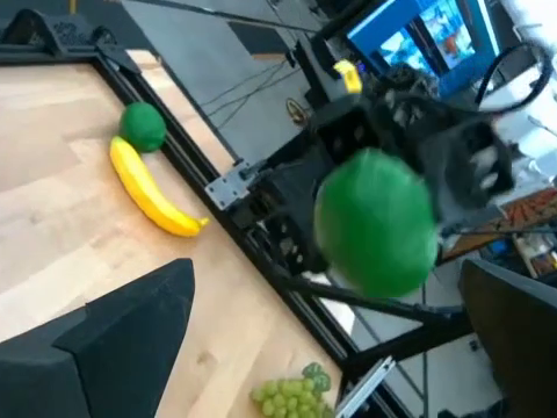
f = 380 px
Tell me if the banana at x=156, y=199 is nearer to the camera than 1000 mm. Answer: yes
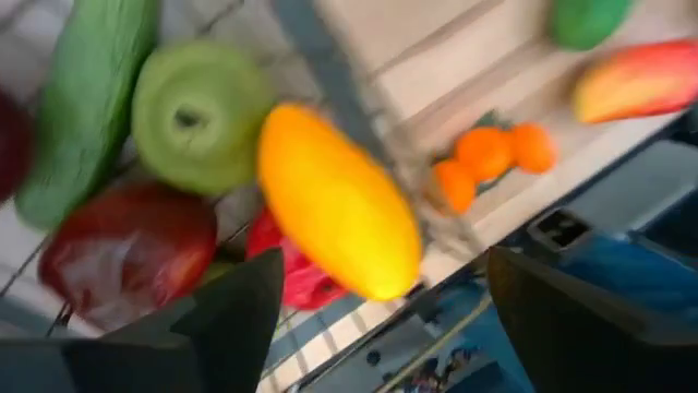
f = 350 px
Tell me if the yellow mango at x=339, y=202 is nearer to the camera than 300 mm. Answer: yes
